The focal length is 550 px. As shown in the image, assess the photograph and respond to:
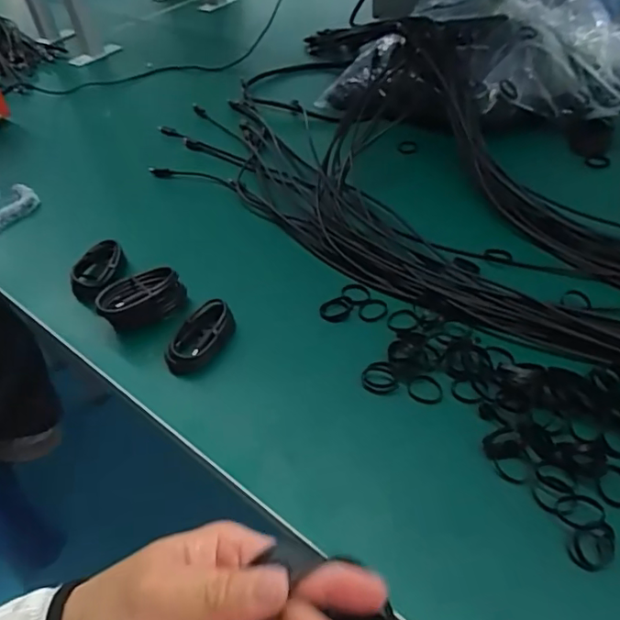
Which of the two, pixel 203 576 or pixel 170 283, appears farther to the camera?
pixel 170 283

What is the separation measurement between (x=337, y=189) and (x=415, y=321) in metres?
0.196

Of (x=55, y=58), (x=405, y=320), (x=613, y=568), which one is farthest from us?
(x=55, y=58)

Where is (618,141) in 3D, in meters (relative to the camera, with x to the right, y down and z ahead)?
(0.364, -0.198, 0.646)

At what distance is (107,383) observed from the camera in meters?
0.472

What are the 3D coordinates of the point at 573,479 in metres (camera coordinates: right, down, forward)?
(0.174, 0.112, 0.362)

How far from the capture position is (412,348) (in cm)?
45.0

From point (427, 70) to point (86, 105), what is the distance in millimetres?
537

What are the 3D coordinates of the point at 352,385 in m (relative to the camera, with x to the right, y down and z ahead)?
(0.034, 0.061, 0.440)

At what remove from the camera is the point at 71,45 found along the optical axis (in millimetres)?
1029

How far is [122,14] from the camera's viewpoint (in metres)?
1.184

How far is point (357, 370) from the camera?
0.447 m

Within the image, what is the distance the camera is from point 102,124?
32.64 inches

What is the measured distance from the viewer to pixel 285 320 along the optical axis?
0.500 metres

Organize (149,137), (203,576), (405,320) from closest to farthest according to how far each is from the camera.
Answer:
(203,576) → (405,320) → (149,137)

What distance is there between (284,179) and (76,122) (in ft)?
1.316

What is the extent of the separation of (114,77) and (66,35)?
0.806 ft

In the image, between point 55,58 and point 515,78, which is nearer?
point 515,78

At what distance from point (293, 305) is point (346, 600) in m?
0.312

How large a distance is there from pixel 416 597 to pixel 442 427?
0.381ft

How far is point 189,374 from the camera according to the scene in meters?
0.462

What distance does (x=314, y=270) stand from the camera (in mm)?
541
